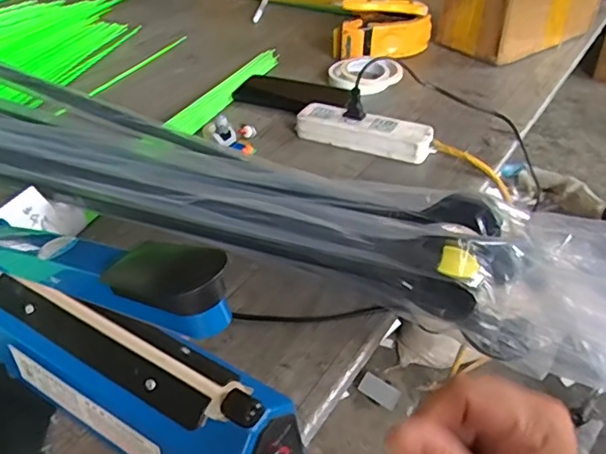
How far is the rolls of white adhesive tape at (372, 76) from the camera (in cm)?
83.8
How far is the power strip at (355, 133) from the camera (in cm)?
70.2
